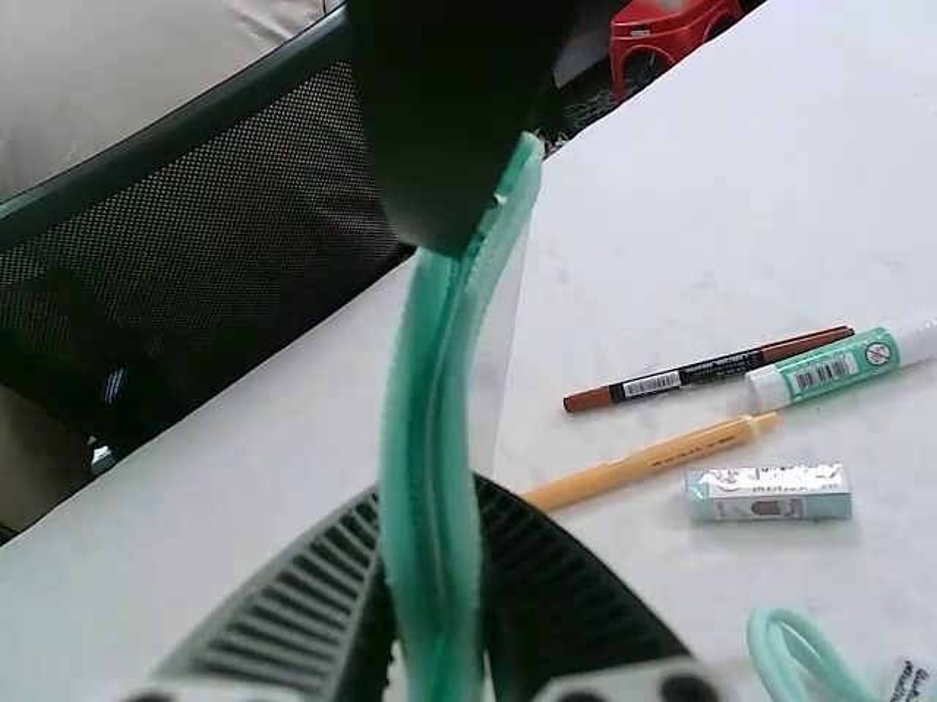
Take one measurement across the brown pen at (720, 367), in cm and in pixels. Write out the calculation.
Real size ≈ 13.5 cm
Endpoints: (564, 407), (850, 335)
Size in the image = √((850 - 564)² + (407 - 335)²) = 295 px
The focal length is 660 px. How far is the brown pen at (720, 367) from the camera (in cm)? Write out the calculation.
Distance from the camera = focal length · real size / size in the image = 660 · 13.5 / 295 = 30.2 cm
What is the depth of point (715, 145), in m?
0.477
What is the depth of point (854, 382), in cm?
28.5
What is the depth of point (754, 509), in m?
0.260
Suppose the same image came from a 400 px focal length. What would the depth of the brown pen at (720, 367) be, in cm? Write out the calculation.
Distance from the camera = focal length · real size / size in the image = 400 · 13.5 / 295 = 18.3 cm
